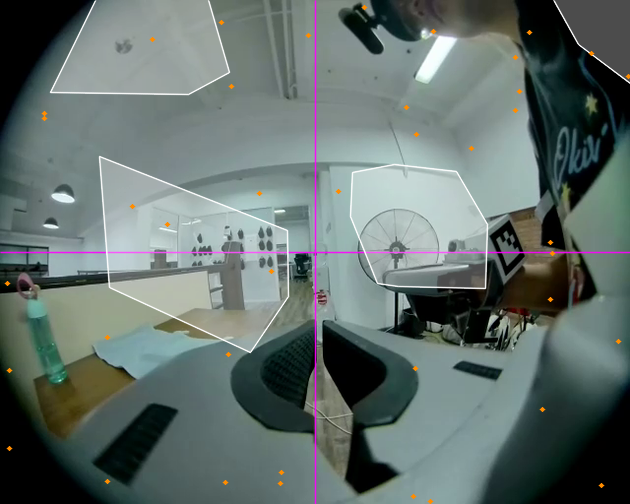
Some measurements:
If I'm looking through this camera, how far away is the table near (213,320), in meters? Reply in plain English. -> From the lens, the table near (213,320) is about 0.66 m away.
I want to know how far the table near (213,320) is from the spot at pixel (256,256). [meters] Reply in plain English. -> Between the table near (213,320) and the spot at pixel (256,256), the distance is 2.99 m.
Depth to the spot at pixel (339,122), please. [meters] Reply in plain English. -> In this image, the depth of the spot at pixel (339,122) is roughly 1.71 m.
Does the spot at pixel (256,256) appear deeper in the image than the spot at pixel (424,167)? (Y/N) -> Y.
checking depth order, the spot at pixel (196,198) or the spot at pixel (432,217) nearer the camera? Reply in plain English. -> Checking the spot at pixel (196,198) against the spot at pixel (432,217), the one with less depth is the spot at pixel (432,217).
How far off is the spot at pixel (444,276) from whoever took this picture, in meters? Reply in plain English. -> The distance between the lens and the spot at pixel (444,276) is 0.12 m.
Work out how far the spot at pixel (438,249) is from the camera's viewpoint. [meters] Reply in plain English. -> Looking through the camera, the spot at pixel (438,249) is about 1.27 m away.
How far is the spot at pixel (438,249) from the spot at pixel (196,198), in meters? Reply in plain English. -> As the crow flies, the spot at pixel (438,249) to the spot at pixel (196,198) is 5.31 m.
